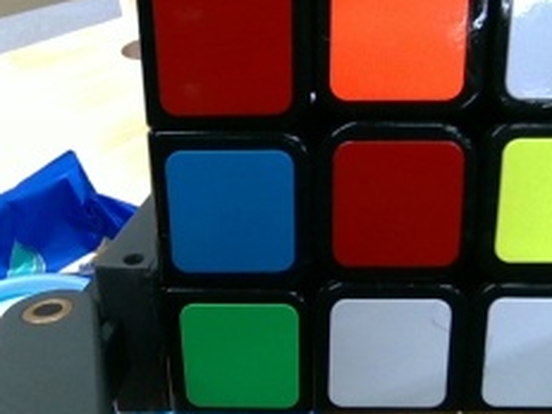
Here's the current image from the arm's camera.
> Seen from the camera, which is farther off, the scrambled puzzle cube at (x=393, y=173) or point (x=51, y=1)?
1. point (x=51, y=1) 2. the scrambled puzzle cube at (x=393, y=173)
1
> Give me the depth of point (x=68, y=87).
1. 9 cm 2. 19 cm 3. 80 cm 4. 39 cm
4
> Give the depth of point (x=457, y=228) relative to the camera.
1. 7 cm 2. 10 cm
1
> I wonder if point (x=15, y=37) is further away from the camera than point (x=369, y=113).
1. Yes 2. No
1
